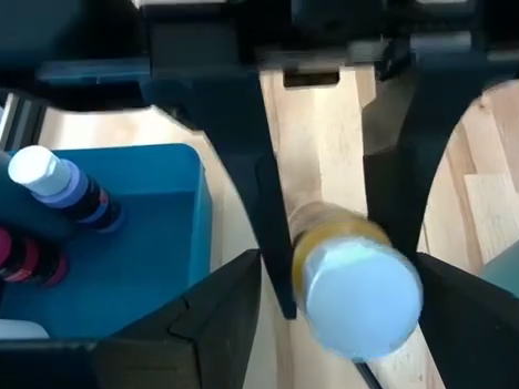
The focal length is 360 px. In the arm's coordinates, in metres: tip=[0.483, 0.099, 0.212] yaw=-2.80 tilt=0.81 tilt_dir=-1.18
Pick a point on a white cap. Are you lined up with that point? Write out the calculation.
White cap: at (38, 171)
Where the gripper would land if lowered straight down: (336, 265)
Gap right in the image: about -0.181 m
Gap up in the image: about 0.086 m
Image right, in the arm's axes = (cos(yaw), sin(yaw)) = (cos(-2.80), sin(-2.80)) = (-0.942, -0.335)
Image up, in the arm's axes = (-sin(yaw), cos(yaw)) = (0.335, -0.942)
Move = gap right * image right + gap up * image up = -0.181 * (-0.942, -0.335) + 0.086 * (0.335, -0.942) = (0.199, -0.020) m
Goal = tip + move = (0.483, 0.099) + (0.199, -0.020) = (0.682, 0.079) m
Distance to move = sqrt(0.199^2 + (-0.020)^2) = 0.200 m
Lined up (within 0.02 m)? 0.200 >= 0.02, so no
